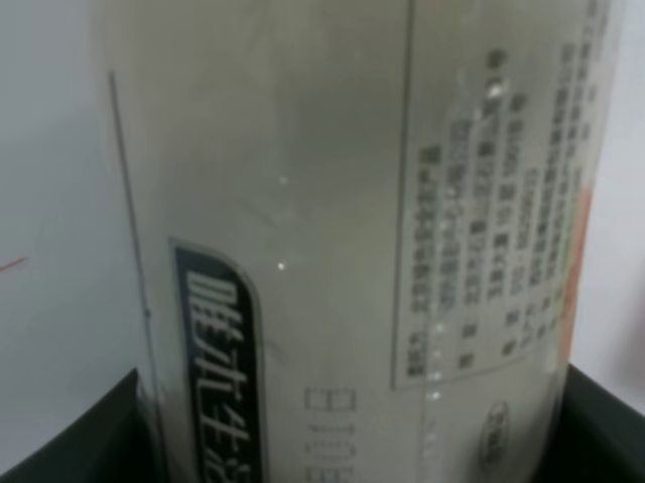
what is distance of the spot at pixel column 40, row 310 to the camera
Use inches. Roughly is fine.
~6 inches
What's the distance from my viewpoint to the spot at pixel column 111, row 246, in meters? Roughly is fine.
~0.16 meters
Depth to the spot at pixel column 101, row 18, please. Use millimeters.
~151 millimeters
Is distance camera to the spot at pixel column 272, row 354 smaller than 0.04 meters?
nope
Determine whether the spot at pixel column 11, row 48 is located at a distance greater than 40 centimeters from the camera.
nope
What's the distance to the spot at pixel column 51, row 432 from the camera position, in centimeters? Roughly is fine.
~17 centimeters
